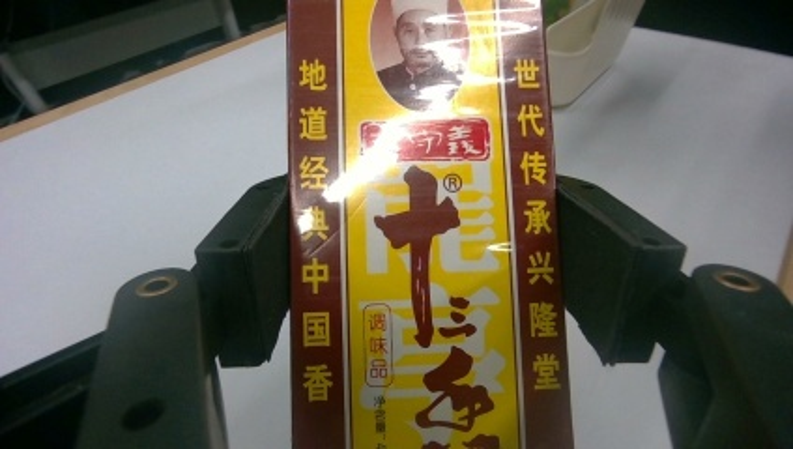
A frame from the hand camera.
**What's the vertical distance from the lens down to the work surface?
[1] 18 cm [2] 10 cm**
[1] 18 cm

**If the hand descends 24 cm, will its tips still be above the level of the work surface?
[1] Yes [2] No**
[2] No

